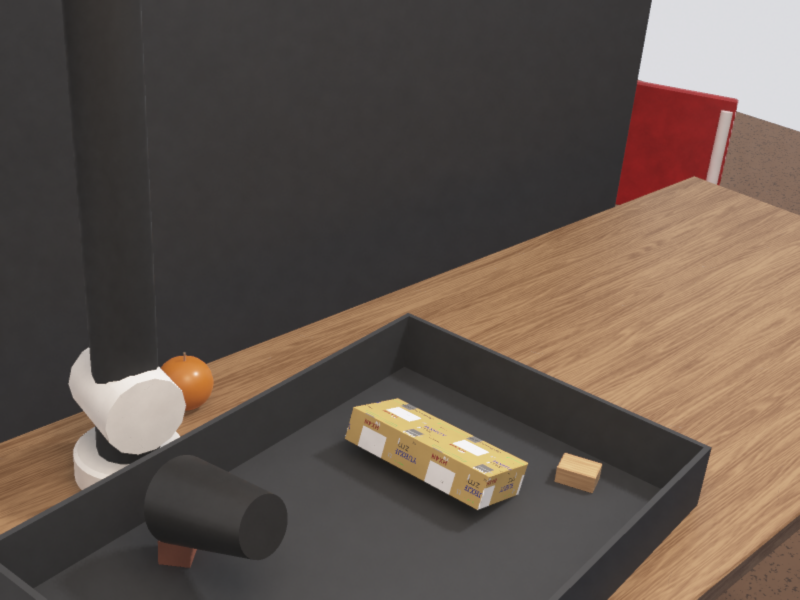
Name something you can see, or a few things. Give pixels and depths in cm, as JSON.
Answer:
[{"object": "block", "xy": [578, 473], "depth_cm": 121.3}, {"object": "box", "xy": [436, 452], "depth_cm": 116.2}]

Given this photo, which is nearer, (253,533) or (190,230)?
(253,533)

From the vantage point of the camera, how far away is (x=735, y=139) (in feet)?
16.88

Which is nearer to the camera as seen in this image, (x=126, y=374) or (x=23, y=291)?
(x=126, y=374)

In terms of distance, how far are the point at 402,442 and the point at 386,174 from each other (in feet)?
2.14

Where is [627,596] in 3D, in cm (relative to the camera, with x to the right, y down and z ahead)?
(21.6, 28.1, 108.5)

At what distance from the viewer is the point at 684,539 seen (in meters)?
1.17

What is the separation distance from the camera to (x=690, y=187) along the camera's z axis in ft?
6.72

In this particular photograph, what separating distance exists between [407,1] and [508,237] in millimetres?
548

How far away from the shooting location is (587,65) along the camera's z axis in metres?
2.01

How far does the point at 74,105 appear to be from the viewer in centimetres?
97.8

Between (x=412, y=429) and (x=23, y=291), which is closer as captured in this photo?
(x=412, y=429)

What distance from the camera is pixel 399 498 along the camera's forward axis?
1.19 m

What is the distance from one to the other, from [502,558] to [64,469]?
461 mm

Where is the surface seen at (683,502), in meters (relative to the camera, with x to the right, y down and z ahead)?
(0.291, 0.208, 1.171)

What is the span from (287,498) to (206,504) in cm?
20.0

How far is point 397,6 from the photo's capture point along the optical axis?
1620 mm

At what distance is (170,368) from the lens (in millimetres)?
1275
